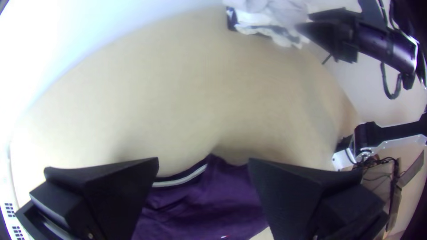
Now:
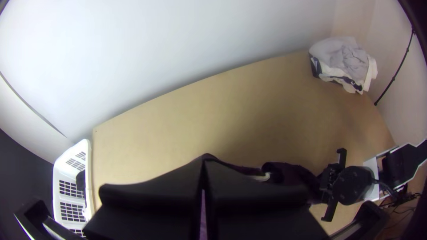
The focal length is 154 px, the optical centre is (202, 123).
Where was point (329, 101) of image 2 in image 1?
[250, 55]
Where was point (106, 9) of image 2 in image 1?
out of view
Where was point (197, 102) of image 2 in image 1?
[77, 86]
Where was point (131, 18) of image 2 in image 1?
out of view
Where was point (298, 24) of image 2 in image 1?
out of view
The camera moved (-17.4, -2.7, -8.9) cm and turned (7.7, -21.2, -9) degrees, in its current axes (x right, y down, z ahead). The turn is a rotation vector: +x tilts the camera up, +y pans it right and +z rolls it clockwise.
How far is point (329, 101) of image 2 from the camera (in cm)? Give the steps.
Same point in image 1: (250, 55)
Lens distortion: too large to triangulate
Depth ≈ 41.4 cm
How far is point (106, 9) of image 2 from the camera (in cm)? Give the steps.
Same point in image 1: out of view, so can't triangulate
Depth ≈ 31.5 cm
